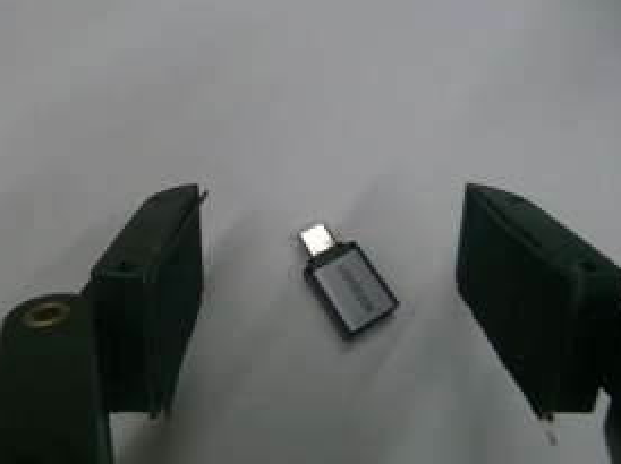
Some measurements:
**Question:** I'd like to know the width of the small grey USB-C adapter.
Options: 1.4 cm | 6.7 cm | 3.1 cm
**Answer:** 1.4 cm

**Question:** Checking: how far is the small grey USB-C adapter from my camera right now?
Options: 11.1 cm | 7.5 cm
**Answer:** 11.1 cm

**Question:** How long is the small grey USB-C adapter?
Options: 1.6 cm | 2.7 cm
**Answer:** 2.7 cm

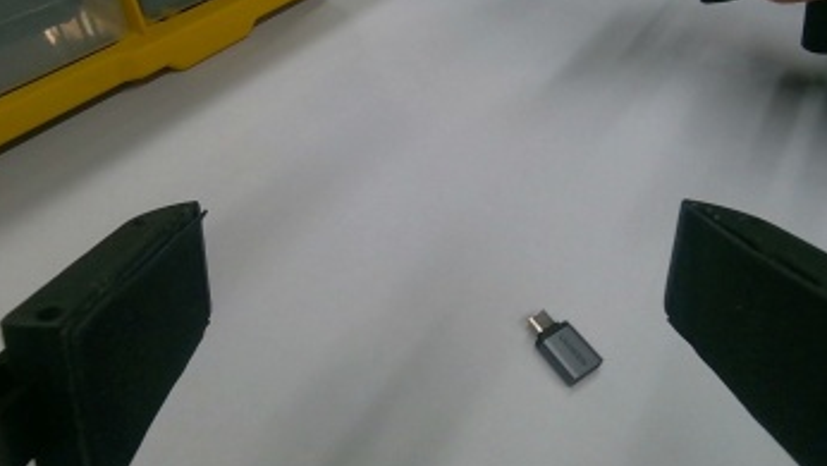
**Question:** I'd like to know the width of the small grey USB adapter.
**Answer:** 1.5 cm

**Question:** Checking: how far is the small grey USB adapter from my camera right now?
Options: 17.9 cm | 29.9 cm
**Answer:** 17.9 cm

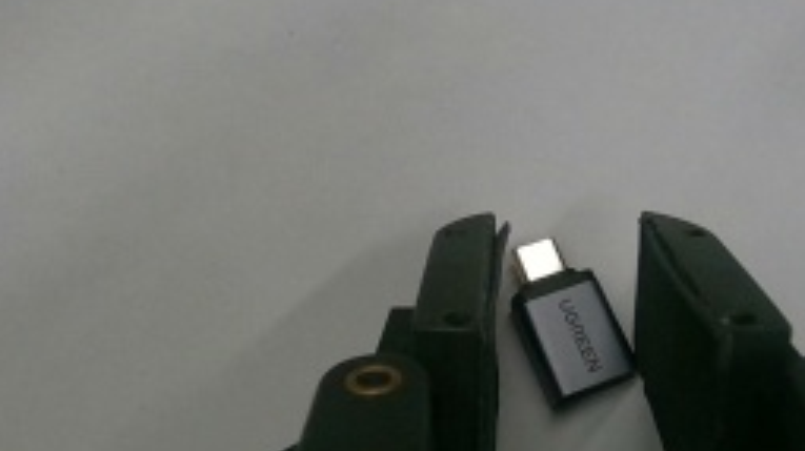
**Question:** Checking: how far is the small grey USB-C adapter from my camera right now?
Options: 2.3 cm | 10.9 cm | 5.0 cm | 1.0 cm
**Answer:** 10.9 cm

